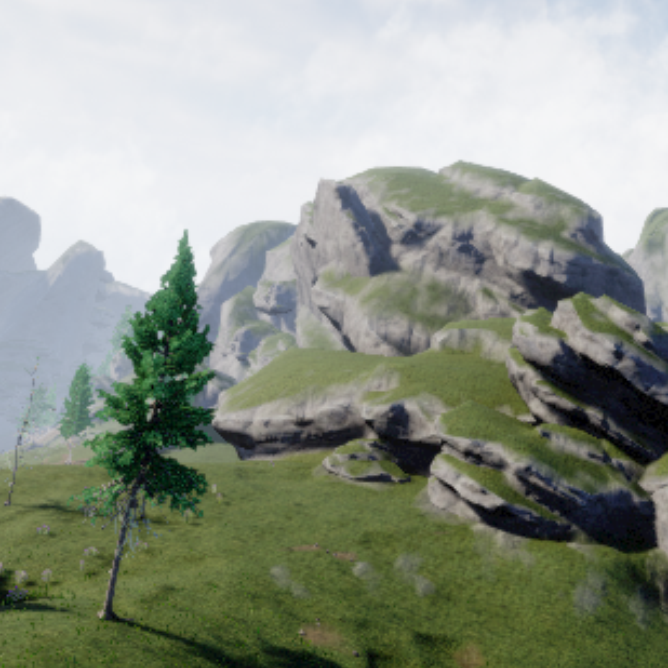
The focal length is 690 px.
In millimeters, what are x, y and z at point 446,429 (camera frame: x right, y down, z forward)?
(8307, 6499, 50404)

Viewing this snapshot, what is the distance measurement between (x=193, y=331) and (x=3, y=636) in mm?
12132

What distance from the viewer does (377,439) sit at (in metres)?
57.5

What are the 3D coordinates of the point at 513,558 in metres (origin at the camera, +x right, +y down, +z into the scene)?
(11.10, 13.18, 43.46)

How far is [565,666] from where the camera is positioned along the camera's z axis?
35999 millimetres

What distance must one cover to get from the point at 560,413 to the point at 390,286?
31.6 metres

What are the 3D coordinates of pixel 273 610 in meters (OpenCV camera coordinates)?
(-2.30, 12.28, 35.65)

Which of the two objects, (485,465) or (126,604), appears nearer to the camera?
(126,604)

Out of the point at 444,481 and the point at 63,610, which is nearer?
the point at 63,610

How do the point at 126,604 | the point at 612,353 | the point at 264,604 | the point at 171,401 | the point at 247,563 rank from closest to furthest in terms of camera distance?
the point at 171,401 → the point at 126,604 → the point at 264,604 → the point at 247,563 → the point at 612,353

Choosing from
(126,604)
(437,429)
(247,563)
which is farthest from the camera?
(437,429)

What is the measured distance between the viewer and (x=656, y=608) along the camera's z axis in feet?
137

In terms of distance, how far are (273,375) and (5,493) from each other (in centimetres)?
2600

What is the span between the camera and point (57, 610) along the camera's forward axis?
32.0m

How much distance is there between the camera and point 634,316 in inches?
1993

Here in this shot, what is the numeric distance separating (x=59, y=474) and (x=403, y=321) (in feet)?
120

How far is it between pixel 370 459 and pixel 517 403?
12.4 m

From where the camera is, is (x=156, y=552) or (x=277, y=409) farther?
(x=277, y=409)

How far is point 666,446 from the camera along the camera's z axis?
1976 inches

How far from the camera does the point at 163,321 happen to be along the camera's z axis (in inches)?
1217

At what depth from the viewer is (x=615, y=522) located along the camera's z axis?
46.9 meters

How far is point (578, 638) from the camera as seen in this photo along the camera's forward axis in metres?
38.0

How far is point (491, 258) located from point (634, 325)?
2885 cm
